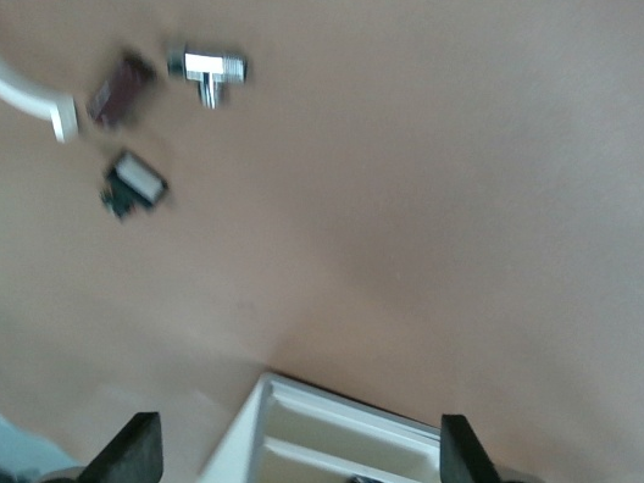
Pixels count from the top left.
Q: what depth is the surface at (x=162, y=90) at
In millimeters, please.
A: 396 millimeters
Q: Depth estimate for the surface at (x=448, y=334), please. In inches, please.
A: 20.8 inches
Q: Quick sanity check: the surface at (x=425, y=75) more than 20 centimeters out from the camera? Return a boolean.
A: True
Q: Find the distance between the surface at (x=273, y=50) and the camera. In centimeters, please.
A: 36.8 centimeters
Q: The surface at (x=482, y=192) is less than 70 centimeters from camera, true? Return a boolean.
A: True
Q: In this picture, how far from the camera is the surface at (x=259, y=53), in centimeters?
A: 37.1 centimeters
